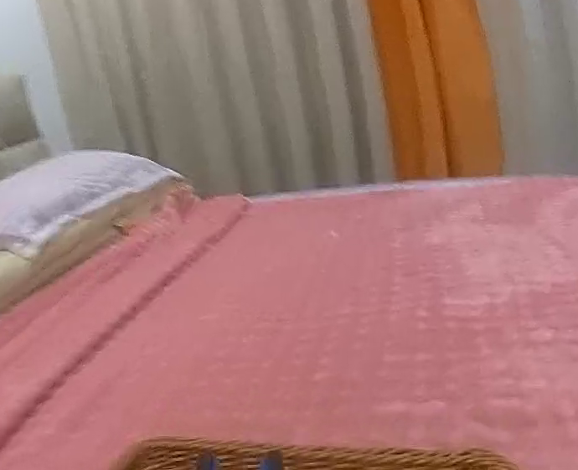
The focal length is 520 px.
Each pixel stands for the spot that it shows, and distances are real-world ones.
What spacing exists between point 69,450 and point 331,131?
5.458 feet

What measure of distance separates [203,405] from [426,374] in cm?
23.3

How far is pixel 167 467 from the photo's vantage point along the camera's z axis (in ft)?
1.16

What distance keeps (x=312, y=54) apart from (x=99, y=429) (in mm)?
1692

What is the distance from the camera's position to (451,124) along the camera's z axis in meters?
1.86

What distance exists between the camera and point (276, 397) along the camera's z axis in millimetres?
502

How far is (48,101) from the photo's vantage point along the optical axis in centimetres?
209.5

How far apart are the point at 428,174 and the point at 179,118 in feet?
3.37

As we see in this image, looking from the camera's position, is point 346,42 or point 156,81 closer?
point 346,42

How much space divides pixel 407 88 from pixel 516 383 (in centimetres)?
158.8

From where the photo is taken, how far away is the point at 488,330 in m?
0.56

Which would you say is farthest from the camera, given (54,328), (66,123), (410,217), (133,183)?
(66,123)

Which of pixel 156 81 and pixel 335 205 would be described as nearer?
pixel 335 205

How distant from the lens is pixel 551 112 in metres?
1.76

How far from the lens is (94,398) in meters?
0.55

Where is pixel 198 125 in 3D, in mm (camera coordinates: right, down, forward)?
(-361, -463, 2096)

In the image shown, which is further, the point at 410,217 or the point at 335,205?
the point at 335,205

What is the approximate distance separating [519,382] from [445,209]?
672mm

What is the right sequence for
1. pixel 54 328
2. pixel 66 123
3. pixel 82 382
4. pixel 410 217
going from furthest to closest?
pixel 66 123 → pixel 410 217 → pixel 54 328 → pixel 82 382

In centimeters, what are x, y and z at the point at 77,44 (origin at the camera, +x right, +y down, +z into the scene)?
(-91.7, -90.7, 210.7)

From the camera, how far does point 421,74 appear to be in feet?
5.95

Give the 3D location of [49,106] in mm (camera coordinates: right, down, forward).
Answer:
(-1042, -619, 2099)

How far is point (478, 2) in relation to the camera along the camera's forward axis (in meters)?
1.73
